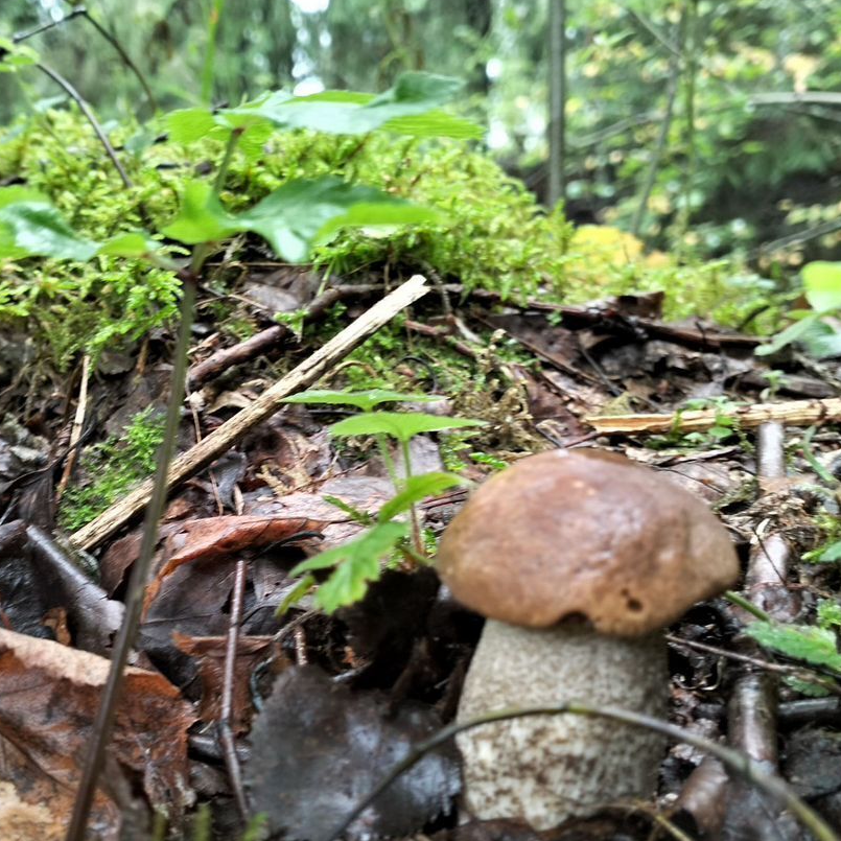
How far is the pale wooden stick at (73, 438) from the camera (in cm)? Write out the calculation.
Edge pixels: (89, 355), (60, 501)
True span ≈ 5.4 cm
Apparent span = √((89 - 60)² + (501 - 355)²) = 149 px
Focal length ≈ 970 px
Depth = focal length · true span / apparent span = 970 · 5.4 / 149 = 35.2 cm
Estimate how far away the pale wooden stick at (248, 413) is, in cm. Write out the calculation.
Edge pixels: (76, 549), (425, 281)
True span ≈ 14.2 cm
Apparent span = √((425 - 76)² + (549 - 281)²) = 440 px
Depth = focal length · true span / apparent span = 970 · 14.2 / 440 = 31.3 cm
